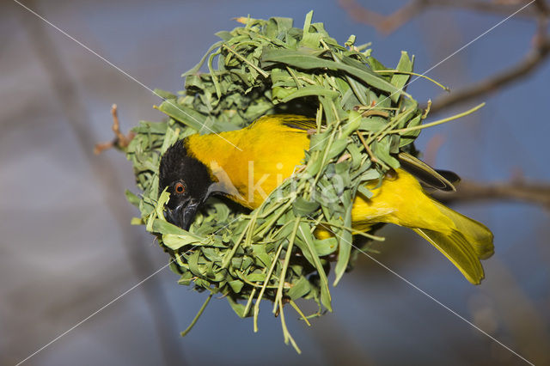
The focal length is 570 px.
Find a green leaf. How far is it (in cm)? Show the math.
Pixel: (325, 64)
Edges: (263, 51), (399, 89)
Size in pixels = sqrt((399 - 263)^2 + (89 - 51)^2) = 141 px
Real size ≈ 5.4 cm
Depth = focal length * real size / size in pixels = 570 * 5.4 / 141 = 21.8 cm
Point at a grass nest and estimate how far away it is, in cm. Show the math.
Pixel: (306, 195)
Edges: (185, 332), (334, 40)
Size in pixels = sqrt((334 - 185)^2 + (332 - 40)^2) = 328 px
Real size ≈ 12.9 cm
Depth = focal length * real size / size in pixels = 570 * 12.9 / 328 = 22.4 cm
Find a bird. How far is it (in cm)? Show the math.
Pixel: (280, 158)
Edges: (164, 153), (491, 233)
Size in pixels = sqrt((491 - 164)^2 + (233 - 153)^2) = 337 px
Real size ≈ 15.2 cm
Depth = focal length * real size / size in pixels = 570 * 15.2 / 337 = 25.7 cm
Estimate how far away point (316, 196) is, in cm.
21.0
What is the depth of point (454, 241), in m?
0.269
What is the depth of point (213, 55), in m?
0.242
